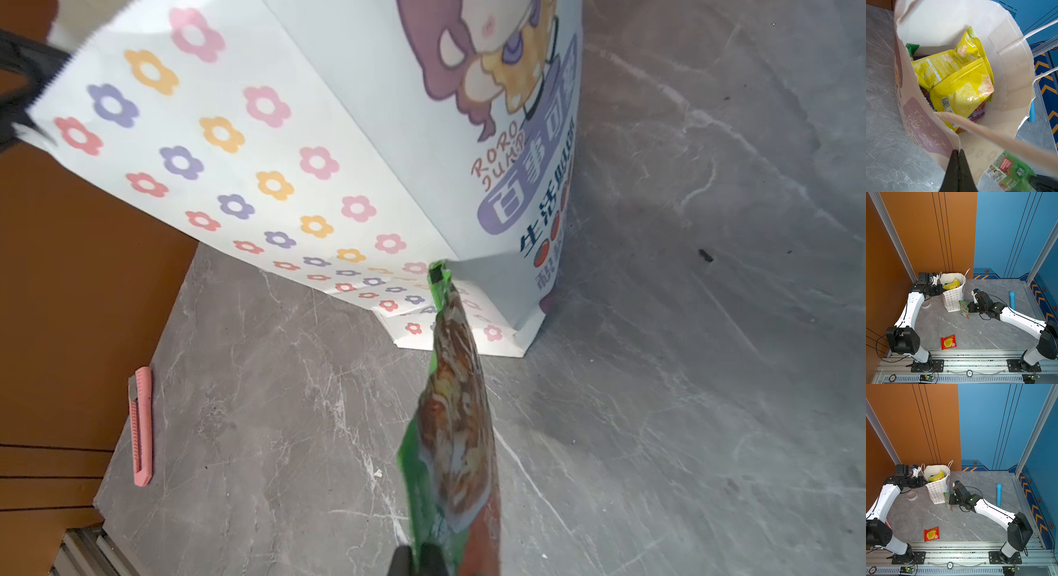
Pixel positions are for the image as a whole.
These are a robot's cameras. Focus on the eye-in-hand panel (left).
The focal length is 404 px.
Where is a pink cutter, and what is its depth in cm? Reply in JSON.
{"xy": [141, 426], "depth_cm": 49.3}
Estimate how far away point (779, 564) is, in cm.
20.3
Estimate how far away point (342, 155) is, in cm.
13.7
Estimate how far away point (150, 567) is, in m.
0.43
